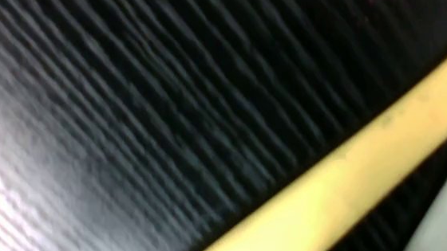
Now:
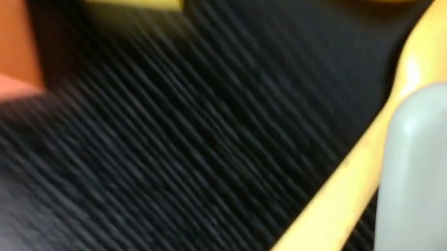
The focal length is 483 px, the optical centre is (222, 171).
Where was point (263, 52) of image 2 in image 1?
out of view
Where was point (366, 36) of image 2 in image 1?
out of view
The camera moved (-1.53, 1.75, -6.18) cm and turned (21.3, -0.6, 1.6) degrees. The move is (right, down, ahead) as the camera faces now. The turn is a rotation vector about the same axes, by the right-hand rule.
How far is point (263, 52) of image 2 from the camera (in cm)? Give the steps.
Same point in image 1: out of view, so can't triangulate
Depth by eye ≈ 18.2 cm
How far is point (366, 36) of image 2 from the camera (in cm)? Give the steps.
Same point in image 1: out of view, so can't triangulate
Depth by eye ≈ 17.9 cm
